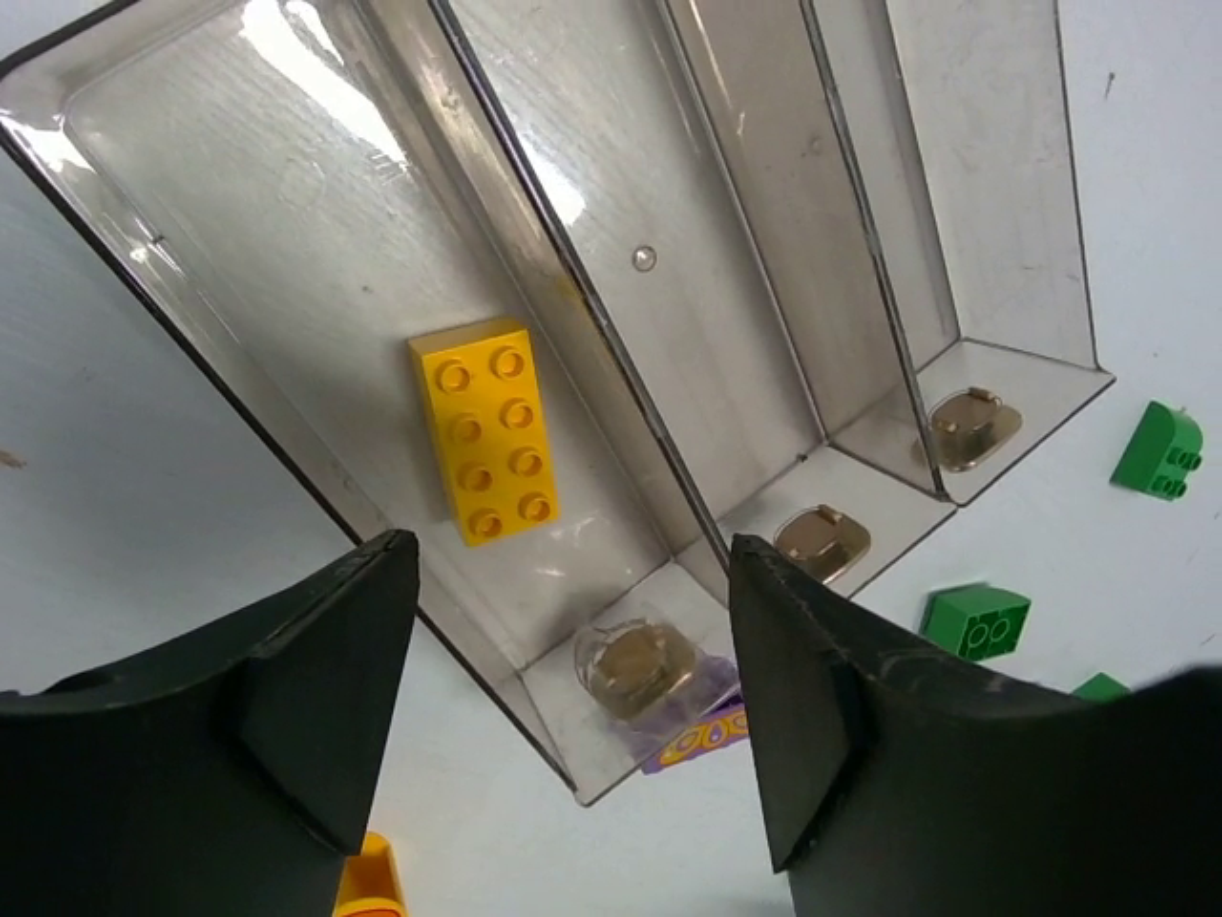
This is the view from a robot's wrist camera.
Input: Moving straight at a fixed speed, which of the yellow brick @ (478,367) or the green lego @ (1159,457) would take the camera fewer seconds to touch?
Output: the yellow brick
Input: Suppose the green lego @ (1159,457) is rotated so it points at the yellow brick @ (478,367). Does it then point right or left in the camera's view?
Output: left
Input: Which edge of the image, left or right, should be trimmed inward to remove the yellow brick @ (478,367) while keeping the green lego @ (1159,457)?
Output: left
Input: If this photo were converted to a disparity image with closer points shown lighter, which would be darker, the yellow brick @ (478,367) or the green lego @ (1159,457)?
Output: the green lego
